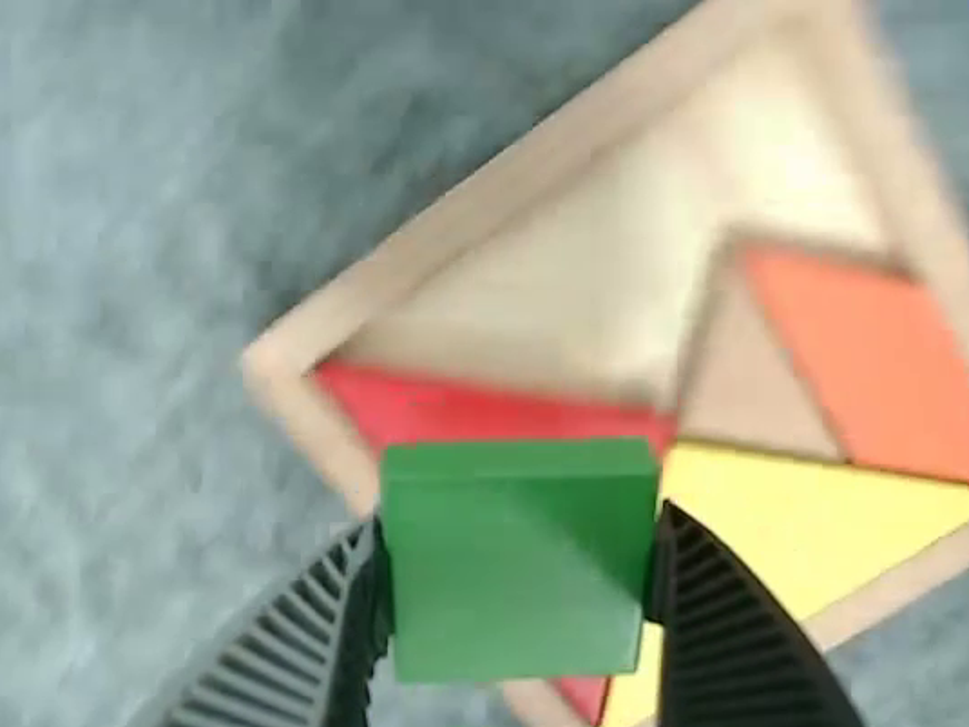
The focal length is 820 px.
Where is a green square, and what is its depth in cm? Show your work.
Pixel: (517, 539)
Edges: (391, 564), (648, 556)
Size in pixels = √((648 − 391)² + (564 − 556)²) = 257 px
Physical size ≈ 3.8 cm
Depth = focal length × physical size ÷ size in pixels = 820 × 3.8 ÷ 257 = 12.1 cm
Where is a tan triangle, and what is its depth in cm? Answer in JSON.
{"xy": [747, 397], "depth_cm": 15.7}
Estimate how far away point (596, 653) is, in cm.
12.9
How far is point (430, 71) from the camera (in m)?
0.146
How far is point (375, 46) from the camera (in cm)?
14.5
